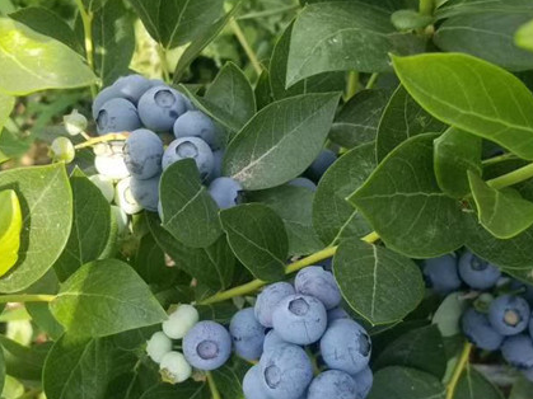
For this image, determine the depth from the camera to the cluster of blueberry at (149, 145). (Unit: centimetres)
The depth is 41.1 cm.
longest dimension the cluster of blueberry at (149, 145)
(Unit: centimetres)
5.6 cm end to end.
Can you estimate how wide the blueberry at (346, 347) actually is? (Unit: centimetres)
It's about 1.5 cm across.
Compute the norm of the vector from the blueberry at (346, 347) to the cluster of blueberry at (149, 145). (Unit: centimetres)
That's roughly 8.9 cm.
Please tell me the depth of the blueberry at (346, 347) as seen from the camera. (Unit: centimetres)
38.0 cm or so.
